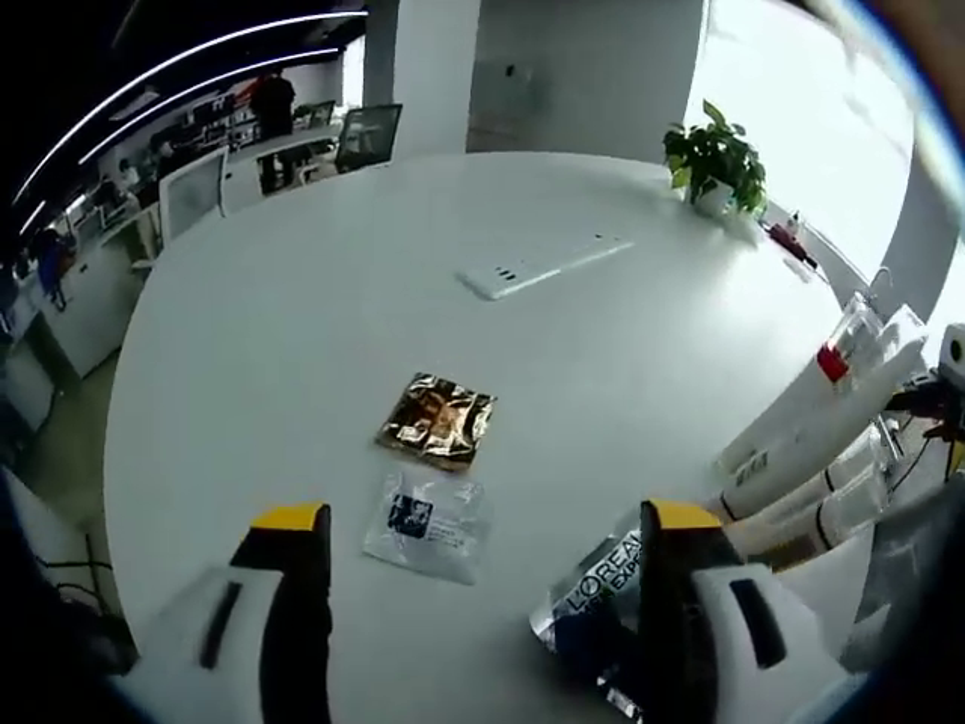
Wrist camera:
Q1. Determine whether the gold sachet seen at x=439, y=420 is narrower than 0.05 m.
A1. No.

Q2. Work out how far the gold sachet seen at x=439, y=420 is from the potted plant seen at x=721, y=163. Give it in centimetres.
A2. 94.4

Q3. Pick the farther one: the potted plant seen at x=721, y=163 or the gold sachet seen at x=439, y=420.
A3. potted plant

